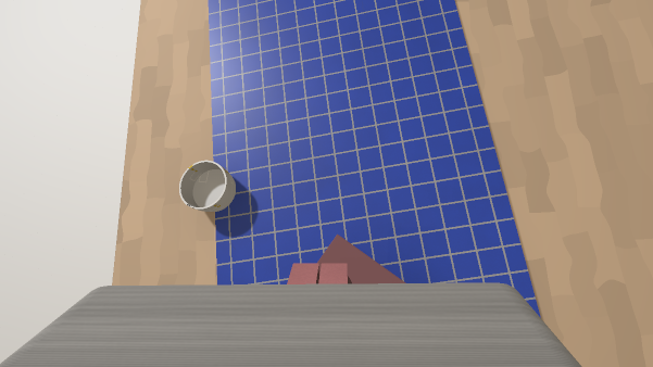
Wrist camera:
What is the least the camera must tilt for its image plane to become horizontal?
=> 19°.
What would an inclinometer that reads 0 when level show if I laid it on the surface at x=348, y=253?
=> 0°.
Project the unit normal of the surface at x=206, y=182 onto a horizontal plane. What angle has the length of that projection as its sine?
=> 0°.
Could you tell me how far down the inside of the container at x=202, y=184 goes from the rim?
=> 0.6 in.
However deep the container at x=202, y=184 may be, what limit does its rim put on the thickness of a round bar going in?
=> 1.4 in.
